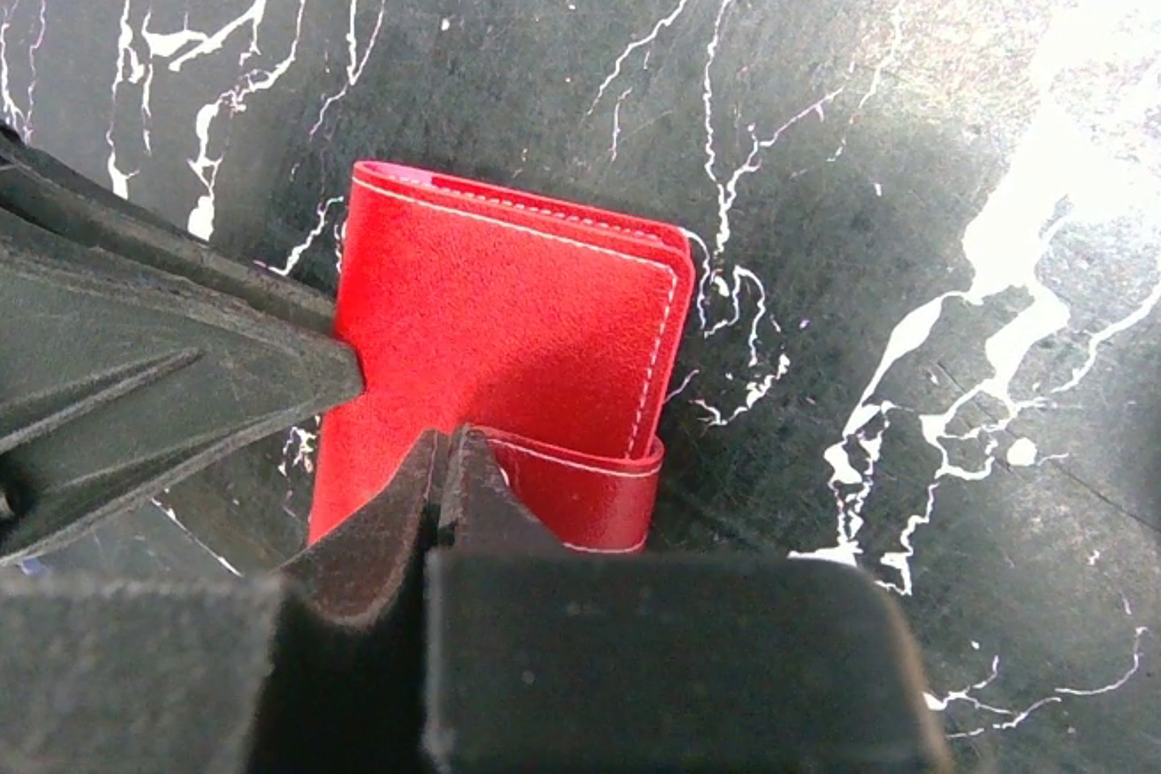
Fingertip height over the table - 0.03 m.
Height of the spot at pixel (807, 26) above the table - 0.00 m.
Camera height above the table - 0.15 m.
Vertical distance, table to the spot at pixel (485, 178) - 0.00 m.
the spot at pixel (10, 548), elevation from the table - 0.07 m.
